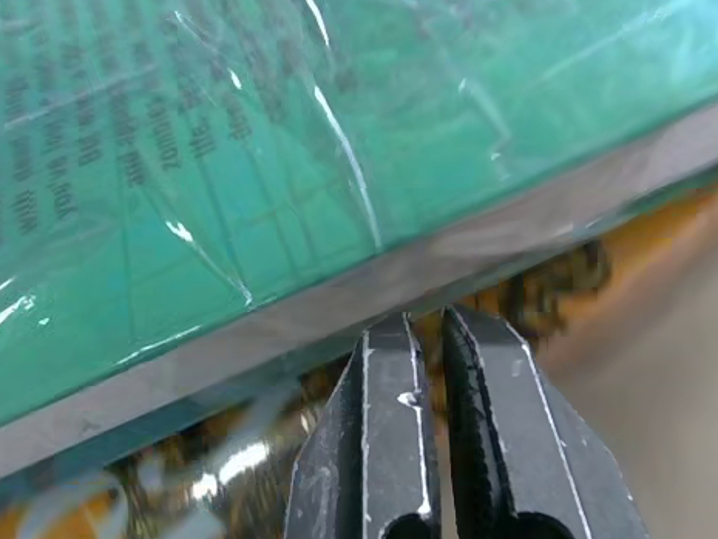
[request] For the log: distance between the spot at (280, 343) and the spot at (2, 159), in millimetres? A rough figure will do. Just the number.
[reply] 64
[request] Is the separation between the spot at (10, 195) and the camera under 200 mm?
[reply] Yes.
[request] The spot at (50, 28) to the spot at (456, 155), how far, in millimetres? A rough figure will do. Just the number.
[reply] 91
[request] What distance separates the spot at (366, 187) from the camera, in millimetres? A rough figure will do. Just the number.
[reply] 93
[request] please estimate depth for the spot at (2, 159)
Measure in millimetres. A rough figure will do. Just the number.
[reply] 113
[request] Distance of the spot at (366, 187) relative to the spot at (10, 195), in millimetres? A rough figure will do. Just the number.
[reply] 65
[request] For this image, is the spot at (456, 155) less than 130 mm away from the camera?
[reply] Yes.
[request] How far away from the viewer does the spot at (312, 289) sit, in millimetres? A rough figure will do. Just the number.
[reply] 95
